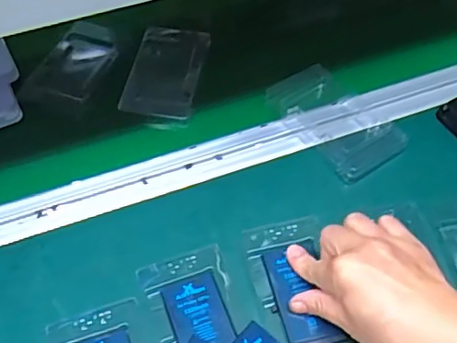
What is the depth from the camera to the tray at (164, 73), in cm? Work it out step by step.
Edges: (177, 29), (152, 116)
Actual size across the view ≈ 9.6 cm
Size in pixels = √((177 − 152)² + (116 − 29)²) = 91 px
Focal length ≈ 550 px
Distance = focal length × actual size ÷ size in pixels = 550 × 9.6 ÷ 91 = 58.0 cm
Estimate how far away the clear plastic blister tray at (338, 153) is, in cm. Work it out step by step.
Edges: (292, 75), (381, 165)
Actual size across the view ≈ 12.7 cm
Size in pixels = √((381 − 292)² + (165 − 75)²) = 127 px
Distance = focal length × actual size ÷ size in pixels = 550 × 12.7 ÷ 127 = 55.0 cm
